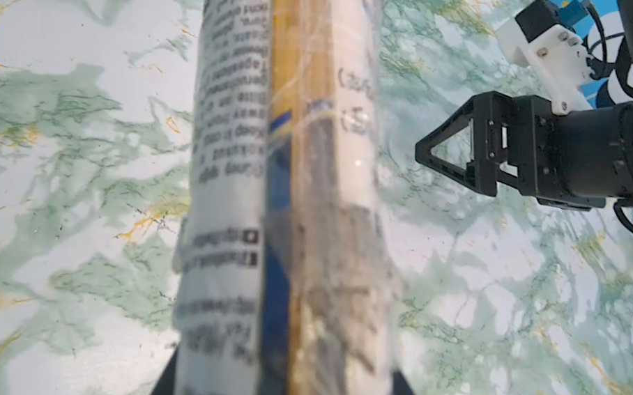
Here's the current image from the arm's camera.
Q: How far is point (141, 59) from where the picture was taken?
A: around 11.7 in
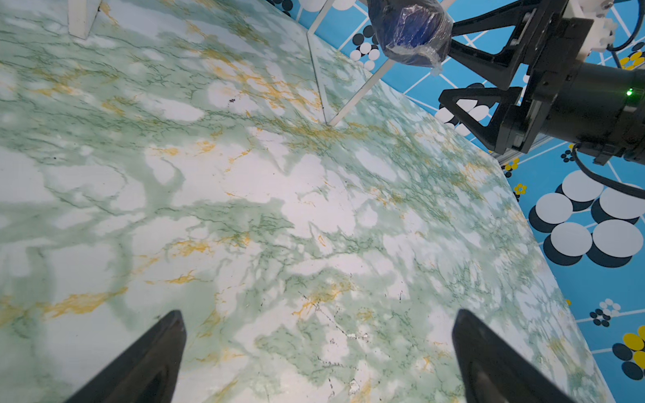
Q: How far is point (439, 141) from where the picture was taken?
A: around 24.2 in
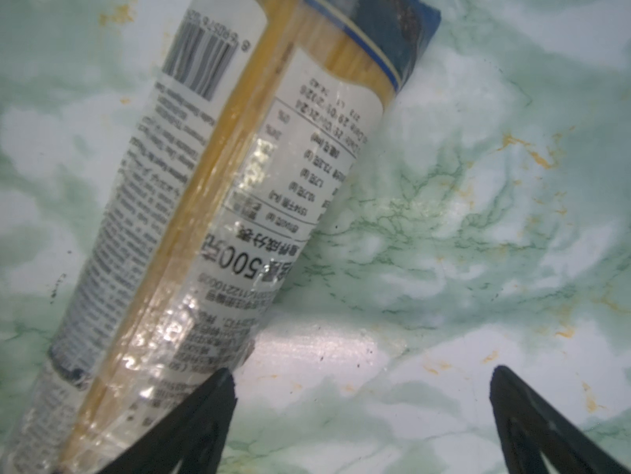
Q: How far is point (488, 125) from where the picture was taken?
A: around 4.0 in
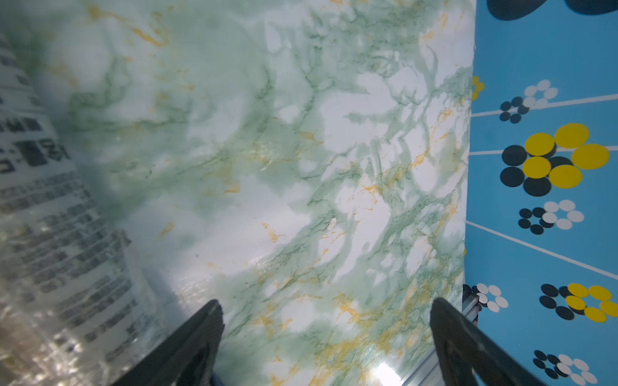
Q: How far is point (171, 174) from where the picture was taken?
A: around 4.5 in
